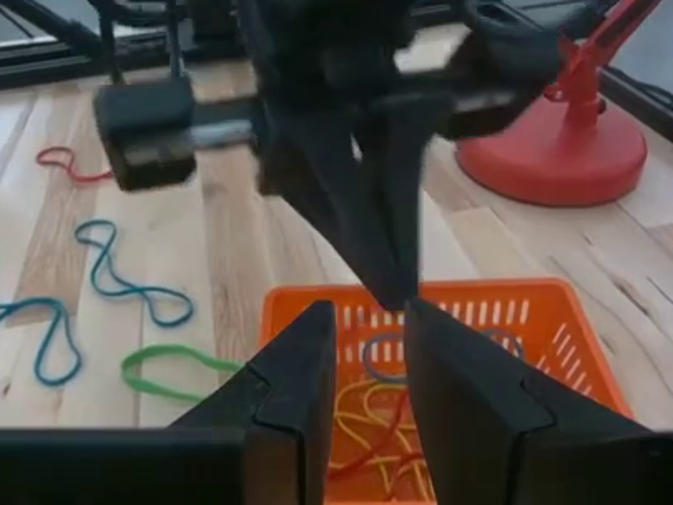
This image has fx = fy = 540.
How far in front of the end effector tip, along its axis, is the slotted bright orange plastic bin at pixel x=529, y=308, in centimeters? A rough figure will do. -> 15 centimetres
How far do I need to slide sideways to line up with the slotted bright orange plastic bin, in centimeters? A rough figure will do. -> Right: 10 centimetres
